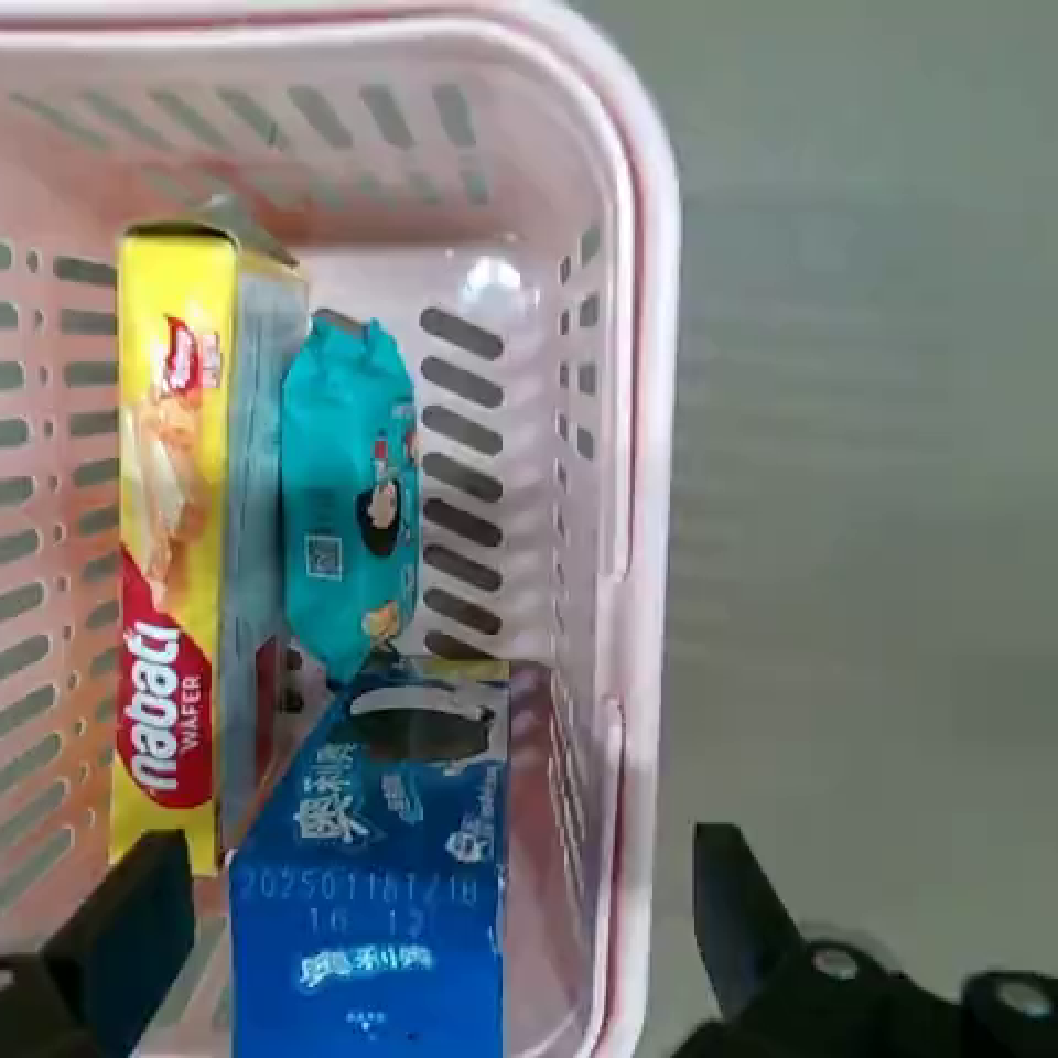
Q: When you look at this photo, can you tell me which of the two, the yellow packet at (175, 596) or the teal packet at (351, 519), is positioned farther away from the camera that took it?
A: teal packet
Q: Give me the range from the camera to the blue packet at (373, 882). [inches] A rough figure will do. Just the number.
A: 7
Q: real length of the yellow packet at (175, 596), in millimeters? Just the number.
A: 200
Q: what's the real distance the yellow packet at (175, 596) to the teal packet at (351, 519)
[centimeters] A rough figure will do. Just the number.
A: 6
